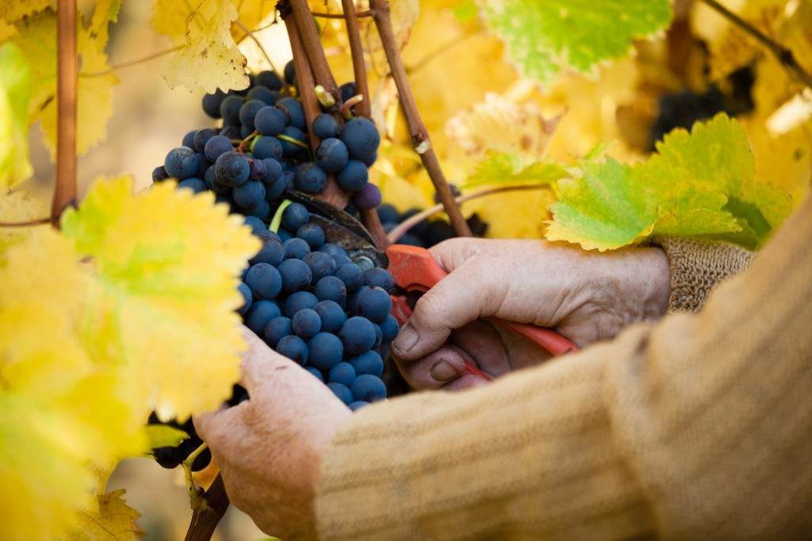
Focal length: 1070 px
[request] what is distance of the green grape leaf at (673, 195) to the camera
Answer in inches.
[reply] The depth is 22.4 in.
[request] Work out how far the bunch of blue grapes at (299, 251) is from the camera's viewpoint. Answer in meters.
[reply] The depth is 0.501 m.
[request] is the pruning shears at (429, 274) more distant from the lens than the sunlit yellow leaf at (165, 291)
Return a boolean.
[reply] true
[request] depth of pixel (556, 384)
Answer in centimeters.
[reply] Around 41.5 cm.
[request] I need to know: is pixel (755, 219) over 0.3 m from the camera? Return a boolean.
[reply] true
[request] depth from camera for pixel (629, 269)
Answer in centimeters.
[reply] The depth is 56.3 cm.
